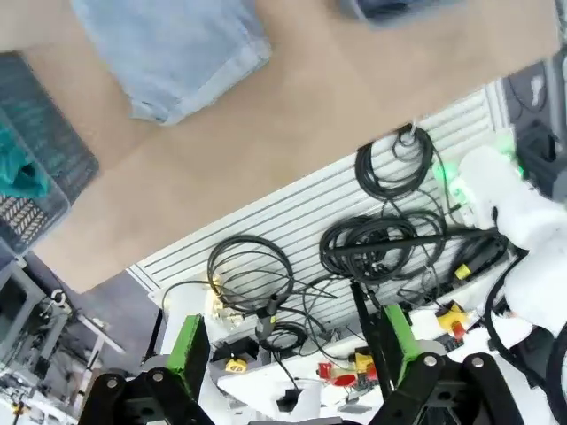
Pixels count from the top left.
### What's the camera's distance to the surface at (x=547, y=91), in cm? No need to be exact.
124 centimetres

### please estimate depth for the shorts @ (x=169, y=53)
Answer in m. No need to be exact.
0.37 metres

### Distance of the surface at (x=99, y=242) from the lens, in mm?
578 millimetres

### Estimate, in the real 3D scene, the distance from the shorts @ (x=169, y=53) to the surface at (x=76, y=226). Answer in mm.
402 millimetres

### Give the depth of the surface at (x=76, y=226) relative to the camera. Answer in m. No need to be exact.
0.55 metres

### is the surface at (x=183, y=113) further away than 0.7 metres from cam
no

